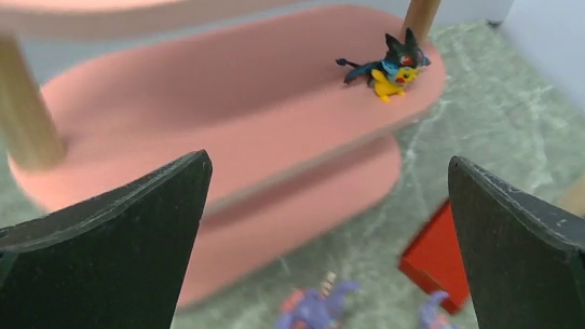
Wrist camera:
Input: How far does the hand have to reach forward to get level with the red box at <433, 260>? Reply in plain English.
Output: 96 mm in the pointing direction.
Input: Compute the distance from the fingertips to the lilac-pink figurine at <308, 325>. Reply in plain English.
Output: The lilac-pink figurine at <308, 325> is 309 mm away.
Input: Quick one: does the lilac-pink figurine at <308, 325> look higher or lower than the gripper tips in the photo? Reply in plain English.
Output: In the photo, the lilac-pink figurine at <308, 325> appears lower than the gripper tips.
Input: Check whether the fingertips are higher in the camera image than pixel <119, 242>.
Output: Yes.
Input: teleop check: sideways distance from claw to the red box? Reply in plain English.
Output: Best guess: 107 mm to the right.
